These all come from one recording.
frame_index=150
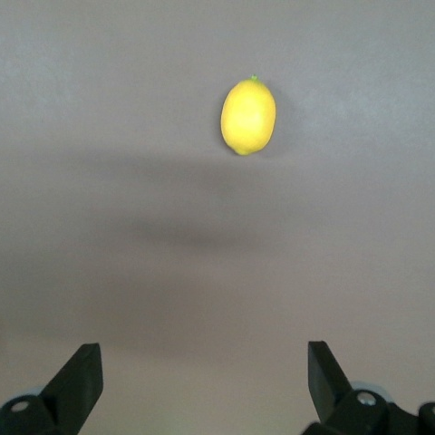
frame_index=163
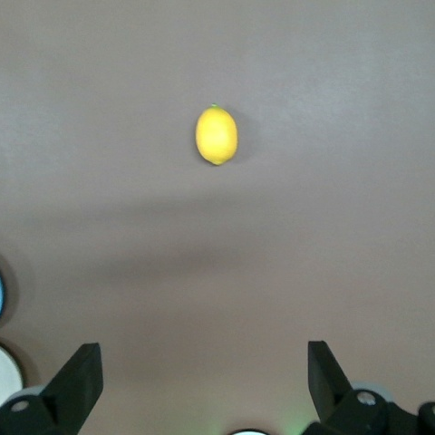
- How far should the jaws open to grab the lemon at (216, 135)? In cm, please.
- 6.6cm
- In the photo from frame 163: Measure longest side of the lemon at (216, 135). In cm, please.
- 9.4cm
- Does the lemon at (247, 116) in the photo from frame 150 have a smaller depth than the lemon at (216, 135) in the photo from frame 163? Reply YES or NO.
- YES
